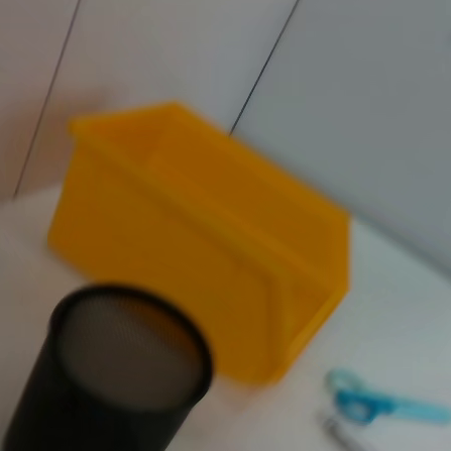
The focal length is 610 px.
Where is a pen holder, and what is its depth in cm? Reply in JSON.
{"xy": [114, 380], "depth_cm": 29.7}
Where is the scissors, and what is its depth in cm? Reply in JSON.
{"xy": [382, 407], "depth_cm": 49.3}
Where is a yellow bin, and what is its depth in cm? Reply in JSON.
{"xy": [211, 229], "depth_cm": 39.6}
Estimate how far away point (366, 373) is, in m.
0.532
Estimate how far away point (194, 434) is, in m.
0.399
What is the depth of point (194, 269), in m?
0.416
